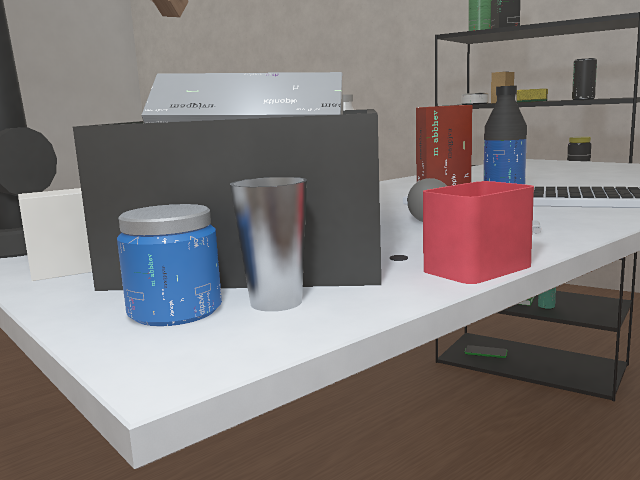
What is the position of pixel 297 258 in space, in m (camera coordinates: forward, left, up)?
(0.532, 0.020, -0.017)

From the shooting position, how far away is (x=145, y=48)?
4288 millimetres

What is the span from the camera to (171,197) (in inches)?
23.41

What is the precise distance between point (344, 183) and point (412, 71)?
9.127 feet

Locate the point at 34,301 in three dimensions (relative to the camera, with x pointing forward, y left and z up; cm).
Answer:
(59.7, 28.7, -6.2)

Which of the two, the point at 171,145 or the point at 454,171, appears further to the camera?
the point at 454,171

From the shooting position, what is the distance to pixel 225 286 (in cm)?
61.1

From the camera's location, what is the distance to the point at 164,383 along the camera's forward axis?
15.89 inches

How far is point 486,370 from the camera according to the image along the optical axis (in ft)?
6.690

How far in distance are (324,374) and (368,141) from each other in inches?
9.18

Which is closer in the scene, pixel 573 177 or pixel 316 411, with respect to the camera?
pixel 573 177

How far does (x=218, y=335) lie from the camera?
1.591ft

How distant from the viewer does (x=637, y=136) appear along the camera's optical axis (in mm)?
2654

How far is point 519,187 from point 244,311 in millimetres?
324

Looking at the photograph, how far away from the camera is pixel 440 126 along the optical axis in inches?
36.25

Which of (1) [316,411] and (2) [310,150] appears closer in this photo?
(2) [310,150]

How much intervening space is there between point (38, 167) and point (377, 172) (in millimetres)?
498
